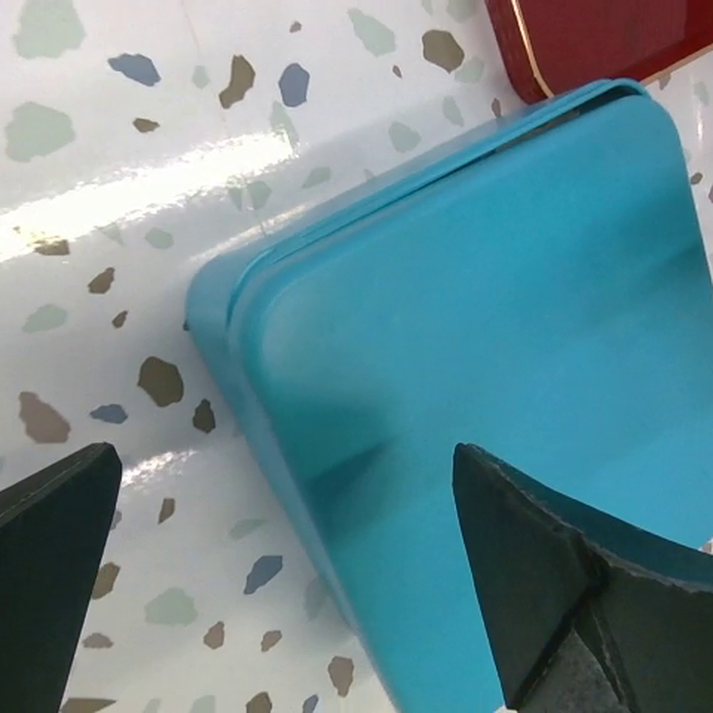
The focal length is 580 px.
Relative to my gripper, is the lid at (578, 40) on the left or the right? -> Right.
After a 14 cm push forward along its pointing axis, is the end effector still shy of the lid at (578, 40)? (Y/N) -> Y.
